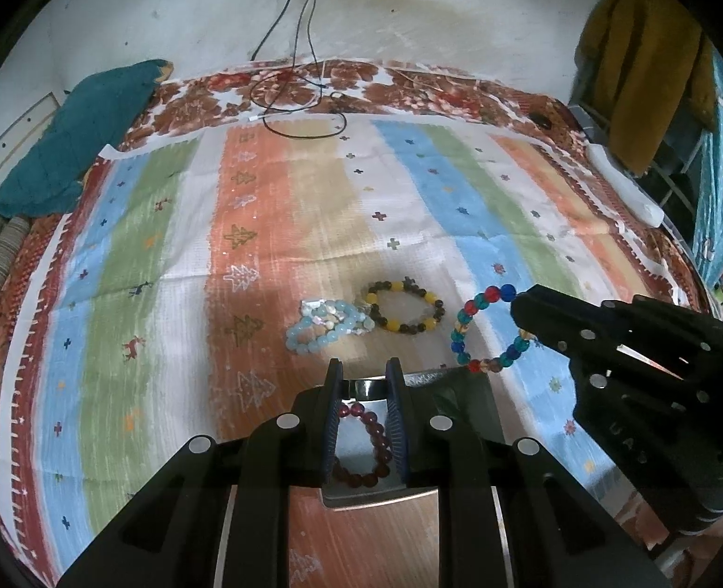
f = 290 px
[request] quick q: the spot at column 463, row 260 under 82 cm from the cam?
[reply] Yes
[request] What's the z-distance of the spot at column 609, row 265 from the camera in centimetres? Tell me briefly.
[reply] It's roughly 43.0 cm from the lens.
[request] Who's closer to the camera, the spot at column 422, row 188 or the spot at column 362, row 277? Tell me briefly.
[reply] I'd say the spot at column 362, row 277.
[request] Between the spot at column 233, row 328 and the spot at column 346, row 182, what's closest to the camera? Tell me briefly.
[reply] The spot at column 233, row 328, I think.
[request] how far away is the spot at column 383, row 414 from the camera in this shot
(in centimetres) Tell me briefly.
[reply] I'd estimate 24.6 cm.
